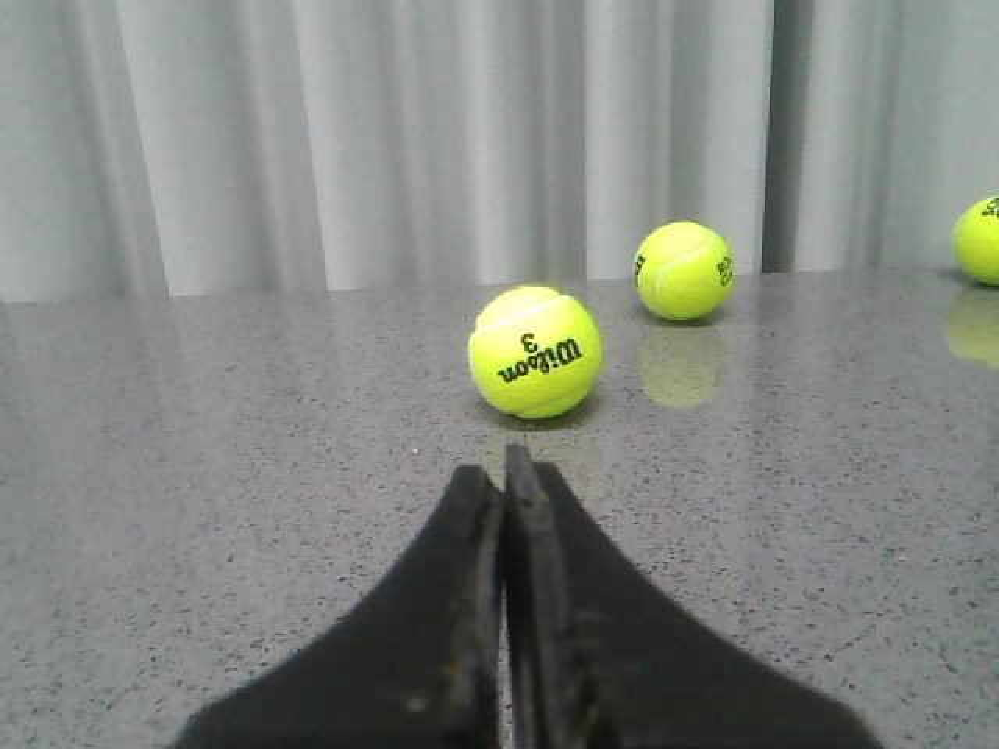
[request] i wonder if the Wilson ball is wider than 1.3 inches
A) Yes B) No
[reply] A)
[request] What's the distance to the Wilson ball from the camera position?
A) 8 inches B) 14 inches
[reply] B)
